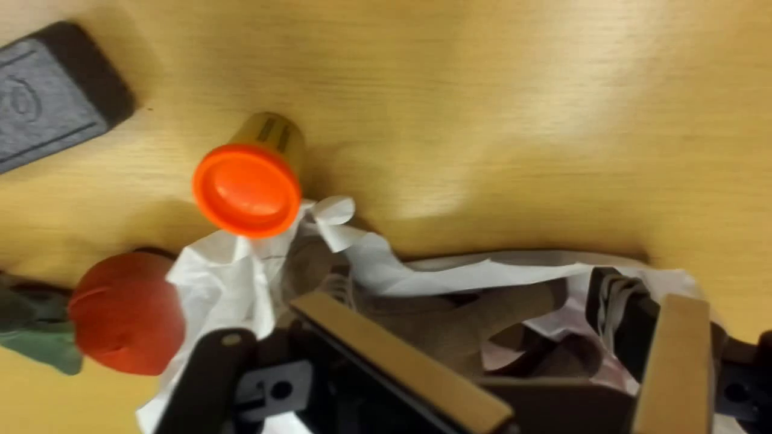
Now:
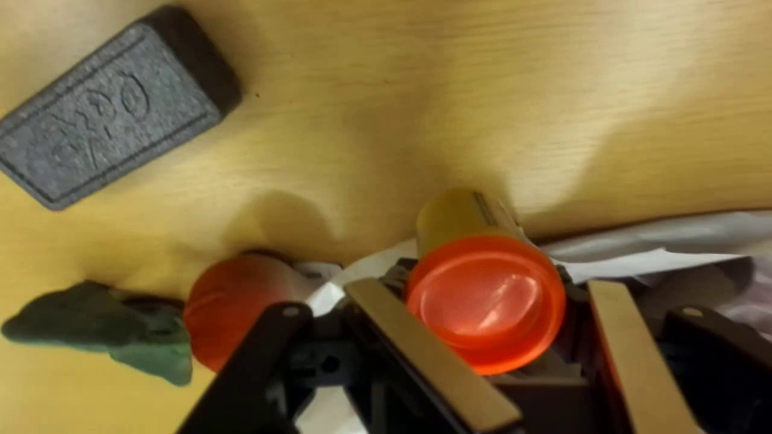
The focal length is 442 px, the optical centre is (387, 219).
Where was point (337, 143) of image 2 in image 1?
hidden
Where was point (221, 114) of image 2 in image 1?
[108, 125]
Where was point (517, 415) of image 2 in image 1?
on the gripper
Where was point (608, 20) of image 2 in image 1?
[449, 82]
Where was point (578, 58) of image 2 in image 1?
[427, 109]
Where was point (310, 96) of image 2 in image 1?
[200, 114]
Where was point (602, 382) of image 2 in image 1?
on the gripper
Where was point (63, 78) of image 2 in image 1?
out of view
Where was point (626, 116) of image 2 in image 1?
[470, 159]
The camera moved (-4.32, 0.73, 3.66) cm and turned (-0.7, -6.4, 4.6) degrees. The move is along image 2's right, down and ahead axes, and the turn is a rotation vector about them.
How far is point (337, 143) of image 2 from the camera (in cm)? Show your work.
In image 1: hidden, so can't triangulate
Estimated depth ≈ 24.0 cm
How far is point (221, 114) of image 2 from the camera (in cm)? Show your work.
In image 1: (108, 125)
Lens distortion: small
With the camera's turn undone = (108, 125) rotated by (0.7, 6.4, -4.6) degrees = (166, 145)
Parallax in x = 166 - 221 = -55 px
Pixels from centre = 166 - 387 = -221 px
Depth = (focal length * move right - pixels from centre * move ahead) / parallax = (442 * (-4.32) - (-221) * 3.66) / (-55) = (-1909.44 - (-808.86)) / (-55) = -1100.58 / (-55) = 20.0 cm
